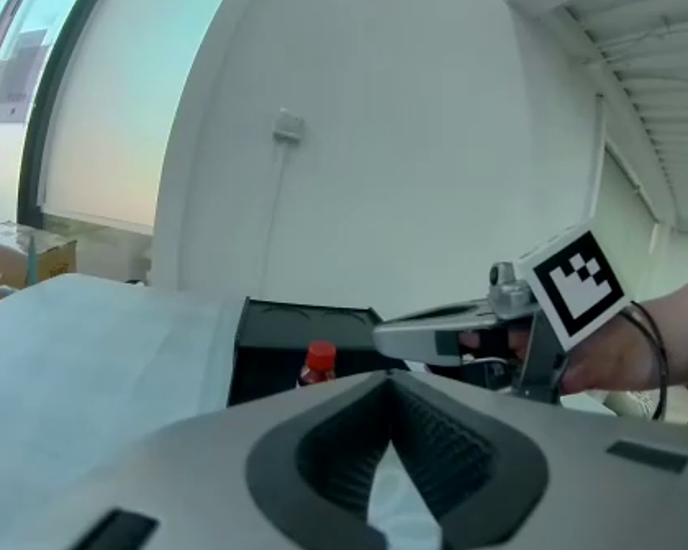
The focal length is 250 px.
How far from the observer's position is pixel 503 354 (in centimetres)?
15.3

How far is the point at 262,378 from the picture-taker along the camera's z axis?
1.102 ft

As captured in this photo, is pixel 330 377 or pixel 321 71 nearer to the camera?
pixel 330 377

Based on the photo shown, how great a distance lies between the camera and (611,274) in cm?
10.2

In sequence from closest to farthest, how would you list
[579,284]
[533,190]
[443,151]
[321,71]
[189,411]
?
[579,284] → [189,411] → [321,71] → [443,151] → [533,190]

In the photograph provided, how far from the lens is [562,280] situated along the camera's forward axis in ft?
0.38

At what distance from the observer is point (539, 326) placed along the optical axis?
123mm

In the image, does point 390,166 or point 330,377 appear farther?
point 390,166

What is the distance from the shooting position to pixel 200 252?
79.5 centimetres

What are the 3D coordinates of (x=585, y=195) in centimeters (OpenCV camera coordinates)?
(164.4, -53.1, 115.2)

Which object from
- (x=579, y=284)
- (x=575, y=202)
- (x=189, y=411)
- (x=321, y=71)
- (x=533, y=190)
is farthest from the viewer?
(x=575, y=202)

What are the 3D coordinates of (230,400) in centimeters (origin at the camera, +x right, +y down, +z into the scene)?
(-12.1, 13.0, 24.3)

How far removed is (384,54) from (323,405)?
107.3 cm

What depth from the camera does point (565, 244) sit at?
0.12 metres

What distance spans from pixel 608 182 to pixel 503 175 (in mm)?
1833

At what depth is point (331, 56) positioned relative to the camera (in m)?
0.69

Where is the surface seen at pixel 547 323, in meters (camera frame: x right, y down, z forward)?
(0.124, 0.033, 0.121)

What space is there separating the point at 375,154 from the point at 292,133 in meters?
0.30

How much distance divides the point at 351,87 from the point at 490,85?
0.68 m

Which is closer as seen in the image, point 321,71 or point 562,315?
point 562,315

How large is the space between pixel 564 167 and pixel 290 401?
1774mm

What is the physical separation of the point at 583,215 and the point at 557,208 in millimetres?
394

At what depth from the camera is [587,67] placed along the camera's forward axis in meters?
0.83
